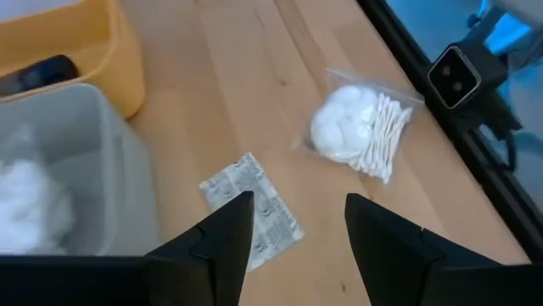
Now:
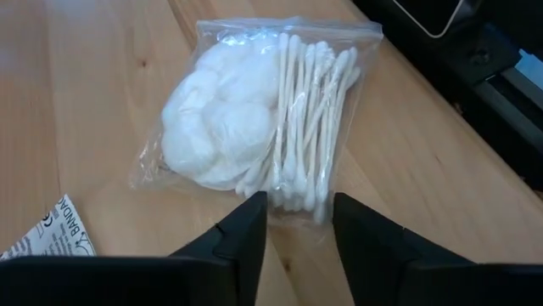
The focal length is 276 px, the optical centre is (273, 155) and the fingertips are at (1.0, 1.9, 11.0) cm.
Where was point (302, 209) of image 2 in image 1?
[378, 176]
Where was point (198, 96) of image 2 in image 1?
[335, 115]
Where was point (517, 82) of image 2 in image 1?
[478, 134]
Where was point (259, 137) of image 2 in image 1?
[364, 140]
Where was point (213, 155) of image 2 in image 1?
[342, 145]
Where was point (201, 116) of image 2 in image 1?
[337, 126]
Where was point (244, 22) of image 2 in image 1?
[352, 76]
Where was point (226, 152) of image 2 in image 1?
[349, 144]
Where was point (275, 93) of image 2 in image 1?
[373, 121]
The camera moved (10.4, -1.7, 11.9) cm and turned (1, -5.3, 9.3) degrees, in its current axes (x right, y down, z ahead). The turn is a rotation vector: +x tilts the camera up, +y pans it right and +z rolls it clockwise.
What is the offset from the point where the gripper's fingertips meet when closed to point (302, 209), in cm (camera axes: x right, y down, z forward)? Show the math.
Same point in image 1: (378, 176)
Lens distortion: small
Without the rotation = (378, 176) rotated by (-1, 5.3, -9.3) degrees = (411, 162)
Parallax in x = 411 - 302 = 109 px
Pixels from centre = 411 - 273 = 138 px
Depth = (focal length * move right - pixels from centre * move ahead) / parallax = (276 * 10.4 - 138 * 11.9) / 109 = (2870.4 - 1642.2) / 109 = 1228.2 / 109 = 11.3 cm
Right of the camera = (x - centre x) * depth / focal length = (302 - 273) * 11.3 / 276 = 1.2 cm
Down from the camera = (y - centre y) * depth / focal length = (209 - 155) * 11.3 / 276 = 2.2 cm
From the fingertips = (right, down, depth) - fingertips = (1.2, 2.2, 11.3) - (1.0, 1.9, 11.0) = (0.2, 0.3, 0.3) cm
Between the fingers? yes
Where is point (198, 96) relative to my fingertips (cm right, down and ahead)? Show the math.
Same point in image 1: (335, 115)
Lens distortion: small
Without the rotation = (335, 115) rotated by (-1, 5.3, -9.3) degrees = (355, 107)
Parallax in x = 355 - 198 = 157 px
Pixels from centre = 355 - 273 = 82 px
Depth = (focal length * move right - pixels from centre * move ahead) / parallax = (276 * 10.4 - 82 * 11.9) / 157 = (2870.4 - 975.8) / 157 = 1894.6 / 157 = 12.1 cm
Right of the camera = (x - centre x) * depth / focal length = (198 - 273) * 12.1 / 276 = -3.3 cm
Down from the camera = (y - centre y) * depth / focal length = (96 - 155) * 12.1 / 276 = -2.6 cm
From the fingertips = (right, down, depth) - fingertips = (-3.3, -2.6, 12.1) - (1.0, 1.9, 11.0) = (-4.3, -4.5, 1.1) cm
Between the fingers? no
